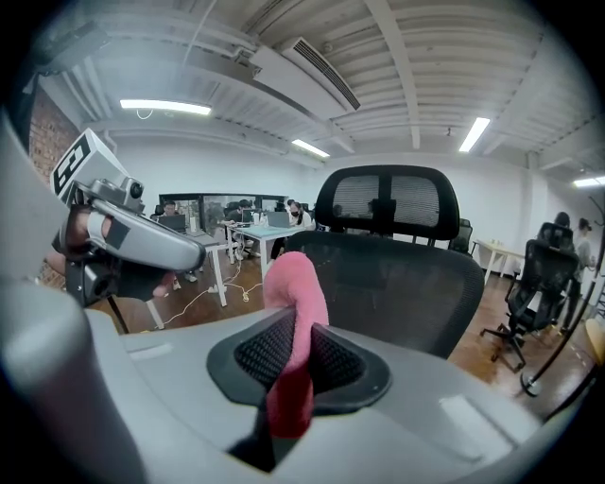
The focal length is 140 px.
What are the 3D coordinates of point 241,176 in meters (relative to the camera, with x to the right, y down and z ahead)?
(-1.514, -1.491, 3.114)

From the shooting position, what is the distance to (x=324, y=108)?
68.35 inches

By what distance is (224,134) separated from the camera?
2.198 metres

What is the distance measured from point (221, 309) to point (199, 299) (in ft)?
1.223

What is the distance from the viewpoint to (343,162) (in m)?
3.650

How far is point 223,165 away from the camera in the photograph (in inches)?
108.34

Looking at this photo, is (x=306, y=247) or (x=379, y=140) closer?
(x=306, y=247)

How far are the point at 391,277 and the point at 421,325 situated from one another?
11.9 centimetres

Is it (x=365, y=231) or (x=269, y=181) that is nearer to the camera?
(x=365, y=231)

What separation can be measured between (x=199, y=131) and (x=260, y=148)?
134.9cm

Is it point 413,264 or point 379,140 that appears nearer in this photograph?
point 413,264

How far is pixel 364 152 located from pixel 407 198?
3904 mm

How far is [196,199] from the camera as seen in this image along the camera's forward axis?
259.6 cm

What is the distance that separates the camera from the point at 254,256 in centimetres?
279.4

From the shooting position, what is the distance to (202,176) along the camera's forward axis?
251.2 cm

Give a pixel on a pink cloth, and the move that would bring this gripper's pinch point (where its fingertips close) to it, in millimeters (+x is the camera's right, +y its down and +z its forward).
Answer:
(306, 302), offset (9, -3, -4)

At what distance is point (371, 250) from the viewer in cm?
30.2

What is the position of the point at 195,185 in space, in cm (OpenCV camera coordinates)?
(-228.4, -109.5, 245.4)
